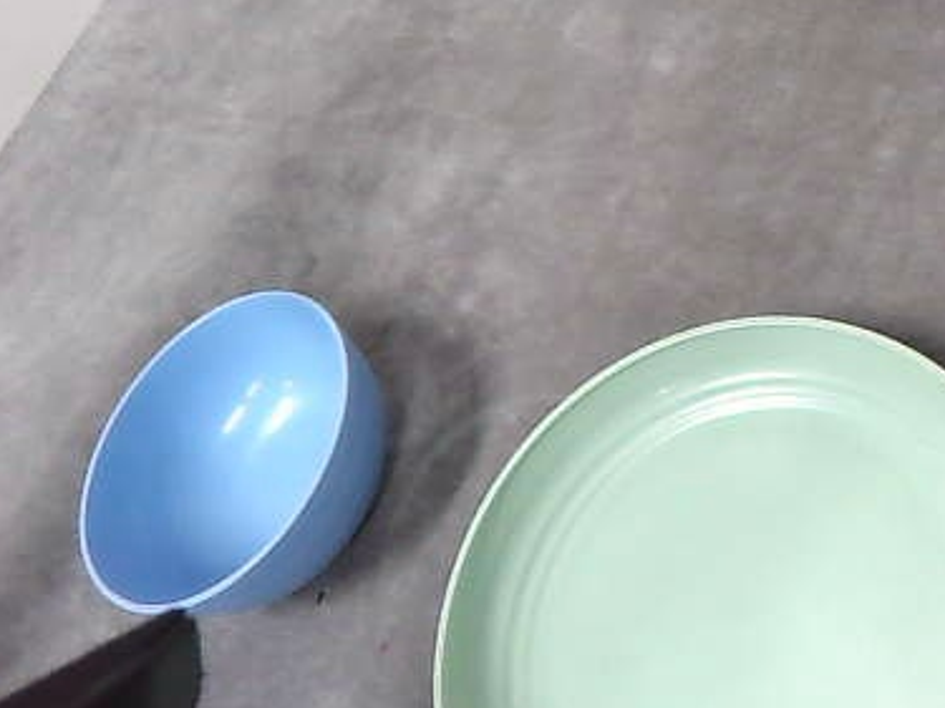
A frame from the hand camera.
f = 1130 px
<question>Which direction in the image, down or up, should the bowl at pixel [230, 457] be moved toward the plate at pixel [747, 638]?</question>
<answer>Down.</answer>
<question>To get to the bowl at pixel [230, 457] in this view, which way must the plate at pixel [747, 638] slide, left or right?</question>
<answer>Left.</answer>
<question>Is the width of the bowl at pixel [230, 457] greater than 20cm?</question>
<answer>No.</answer>
